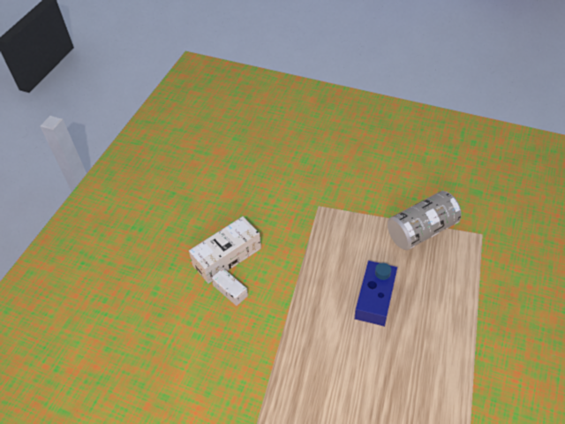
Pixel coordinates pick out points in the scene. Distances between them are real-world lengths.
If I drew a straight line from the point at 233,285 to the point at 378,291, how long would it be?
about 25 centimetres
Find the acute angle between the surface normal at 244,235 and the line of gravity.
about 1 deg
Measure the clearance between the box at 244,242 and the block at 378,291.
about 20 centimetres
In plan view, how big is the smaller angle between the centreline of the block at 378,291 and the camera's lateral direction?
about 73 deg
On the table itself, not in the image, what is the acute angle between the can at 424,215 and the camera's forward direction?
about 62 deg
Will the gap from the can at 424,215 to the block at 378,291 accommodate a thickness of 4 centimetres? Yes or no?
yes
